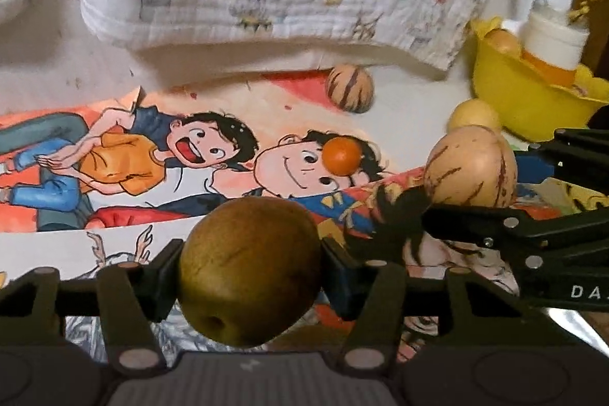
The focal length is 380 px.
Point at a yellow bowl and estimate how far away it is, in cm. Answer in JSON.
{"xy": [531, 106], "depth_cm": 35.1}
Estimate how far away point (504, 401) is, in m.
0.040
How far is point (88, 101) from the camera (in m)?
0.350
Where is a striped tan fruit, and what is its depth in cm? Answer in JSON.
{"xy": [470, 167], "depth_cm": 16.0}
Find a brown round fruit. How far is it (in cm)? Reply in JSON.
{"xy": [249, 261], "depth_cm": 11.5}
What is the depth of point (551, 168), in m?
0.165
